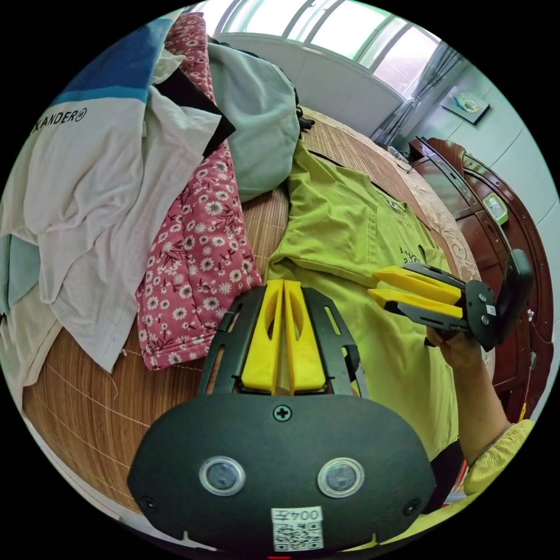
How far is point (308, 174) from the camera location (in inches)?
12.10

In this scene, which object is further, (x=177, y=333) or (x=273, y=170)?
(x=273, y=170)

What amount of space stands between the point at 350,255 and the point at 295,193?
0.509ft

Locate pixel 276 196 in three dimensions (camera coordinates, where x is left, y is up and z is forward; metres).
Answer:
(0.013, 0.176, 0.298)

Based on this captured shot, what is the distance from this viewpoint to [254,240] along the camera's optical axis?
0.796 feet

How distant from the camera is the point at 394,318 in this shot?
0.891ft

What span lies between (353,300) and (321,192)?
0.787 feet

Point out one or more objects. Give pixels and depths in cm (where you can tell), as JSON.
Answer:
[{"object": "green t-shirt", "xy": [344, 227], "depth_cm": 29.4}, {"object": "woven mat", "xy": [87, 402]}]

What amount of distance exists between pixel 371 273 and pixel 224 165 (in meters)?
0.29

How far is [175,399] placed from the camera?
0.13 metres

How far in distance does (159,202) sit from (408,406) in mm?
510

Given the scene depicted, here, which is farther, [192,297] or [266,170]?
[266,170]

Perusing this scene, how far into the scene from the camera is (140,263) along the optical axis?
0.14 m

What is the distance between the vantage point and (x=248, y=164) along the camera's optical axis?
0.711 feet

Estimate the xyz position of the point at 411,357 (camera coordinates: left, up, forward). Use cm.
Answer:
(-26.2, -14.6, 25.5)

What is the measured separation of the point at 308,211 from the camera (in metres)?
0.27

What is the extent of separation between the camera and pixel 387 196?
18.63 inches

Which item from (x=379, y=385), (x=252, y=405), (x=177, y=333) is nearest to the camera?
(x=252, y=405)
